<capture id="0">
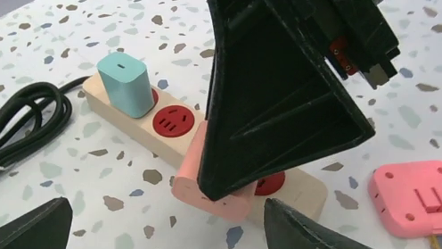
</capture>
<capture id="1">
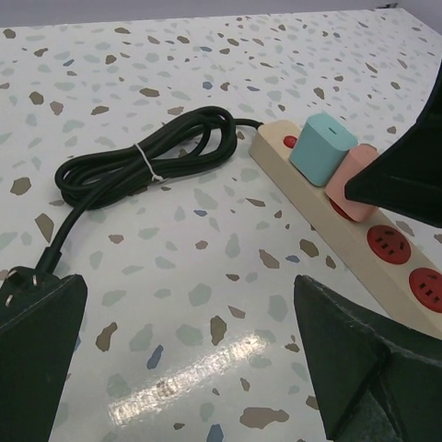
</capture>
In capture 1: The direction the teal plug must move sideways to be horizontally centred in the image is left.
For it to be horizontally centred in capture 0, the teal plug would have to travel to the right.
